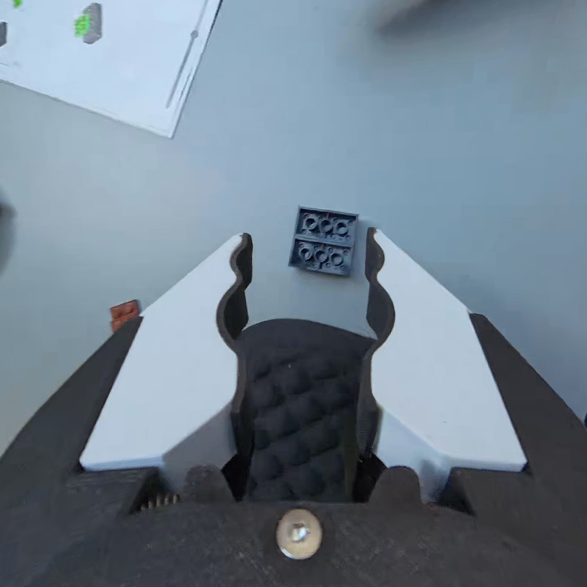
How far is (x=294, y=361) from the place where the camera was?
19.5cm

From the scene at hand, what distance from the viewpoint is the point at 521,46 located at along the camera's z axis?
0.609 feet

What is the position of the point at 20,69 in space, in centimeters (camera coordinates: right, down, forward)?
(-16.9, -14.1, 23.7)

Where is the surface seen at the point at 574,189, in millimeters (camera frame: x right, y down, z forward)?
(145, -54, 185)

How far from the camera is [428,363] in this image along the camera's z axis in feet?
0.261

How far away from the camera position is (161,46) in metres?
0.220

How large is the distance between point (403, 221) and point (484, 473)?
158mm

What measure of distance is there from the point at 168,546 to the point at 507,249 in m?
0.198

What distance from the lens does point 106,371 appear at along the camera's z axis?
0.082m

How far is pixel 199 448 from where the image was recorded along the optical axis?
70 mm

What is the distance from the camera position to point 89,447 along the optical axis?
68 mm

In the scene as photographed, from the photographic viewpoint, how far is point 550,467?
6.1cm

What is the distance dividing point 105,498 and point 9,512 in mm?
13

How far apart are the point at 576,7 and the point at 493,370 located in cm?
22.0

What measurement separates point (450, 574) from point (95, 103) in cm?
27.3

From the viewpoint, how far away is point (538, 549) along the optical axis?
5.3 cm

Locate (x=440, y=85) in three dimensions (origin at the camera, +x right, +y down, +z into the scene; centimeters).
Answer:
(8.0, -11.3, 19.4)
